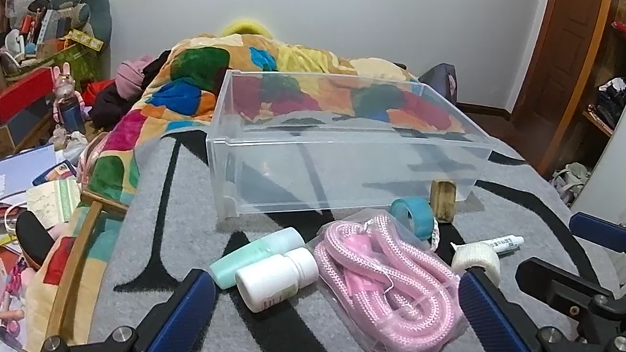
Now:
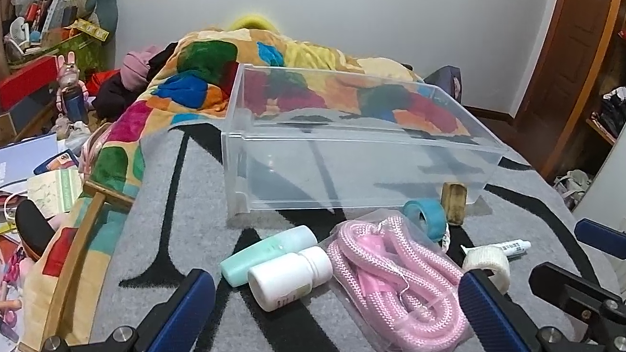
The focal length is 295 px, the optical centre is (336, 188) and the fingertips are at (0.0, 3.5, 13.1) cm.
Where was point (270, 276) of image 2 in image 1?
[256, 278]
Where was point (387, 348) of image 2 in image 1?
[374, 347]
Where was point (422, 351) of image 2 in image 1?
[408, 350]
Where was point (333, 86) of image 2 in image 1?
[327, 89]
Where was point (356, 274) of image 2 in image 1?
[342, 274]
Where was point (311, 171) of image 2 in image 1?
[300, 173]
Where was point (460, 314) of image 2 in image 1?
[447, 312]
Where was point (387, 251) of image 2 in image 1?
[373, 251]
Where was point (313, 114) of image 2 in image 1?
[306, 116]
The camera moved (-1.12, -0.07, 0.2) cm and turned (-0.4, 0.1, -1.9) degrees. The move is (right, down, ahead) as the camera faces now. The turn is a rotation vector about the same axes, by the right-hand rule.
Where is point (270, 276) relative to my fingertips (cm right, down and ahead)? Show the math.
Same point in image 1: (256, 278)
Lens distortion: too large to triangulate
Depth ≈ 16.1 cm
Right of the camera ≈ -3.8 cm
Down from the camera ≈ 5.0 cm
From the fingertips = (right, down, depth) - fingertips = (-3.8, 5.0, 16.1) - (0.0, 3.5, 13.1) = (-3.8, 1.5, 3.0) cm
Between the fingers? no
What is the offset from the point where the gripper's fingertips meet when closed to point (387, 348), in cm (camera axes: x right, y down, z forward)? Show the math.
Same point in image 1: (374, 347)
Lens distortion: too large to triangulate
Depth ≈ 15.4 cm
Right of the camera ≈ 3.0 cm
Down from the camera ≈ 9.5 cm
From the fingertips = (right, down, depth) - fingertips = (3.0, 9.5, 15.4) - (0.0, 3.5, 13.1) = (3.0, 6.0, 2.3) cm
Between the fingers? no
